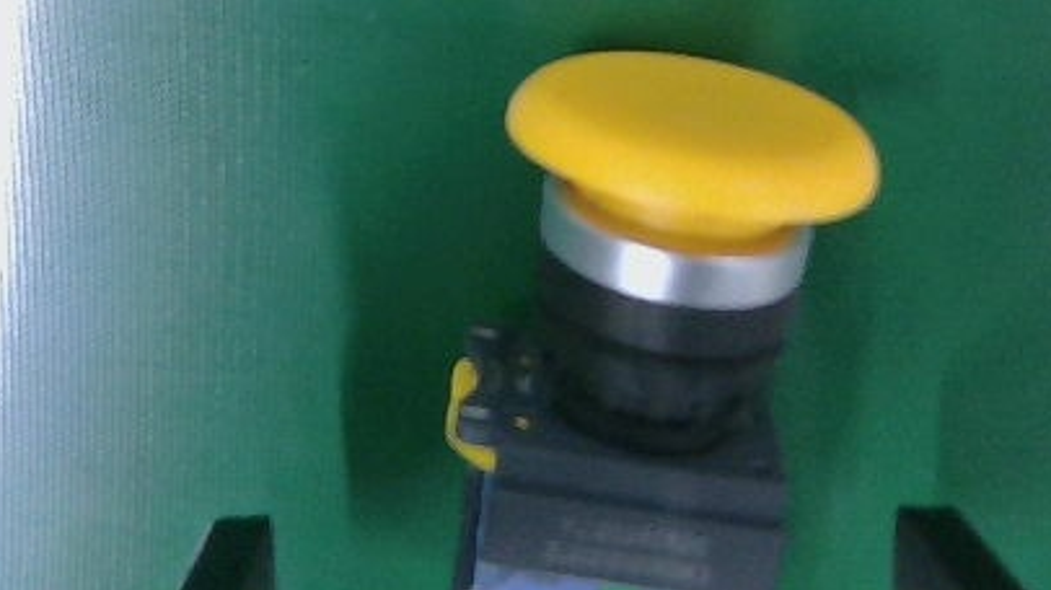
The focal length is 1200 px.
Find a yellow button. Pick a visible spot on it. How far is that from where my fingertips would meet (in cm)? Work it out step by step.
Where the fingertips would meet: pixel (577, 555), depth ≈ 16.0 cm
Yellow button: pixel (695, 153), depth ≈ 12.9 cm
Forward = object depth - fingertip depth = 12.9 - 16.0 = -3.1 cm
Right of the fingertips ≈ 1.0 cm
Down from the fingertips ≈ -5.4 cm
Total distance = √(forward² + right² + down²) = √((-3.1)² + 1.0² + (-5.4)²) = 6.3 cm
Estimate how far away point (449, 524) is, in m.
0.160
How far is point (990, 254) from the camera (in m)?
0.152
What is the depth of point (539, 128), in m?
0.137
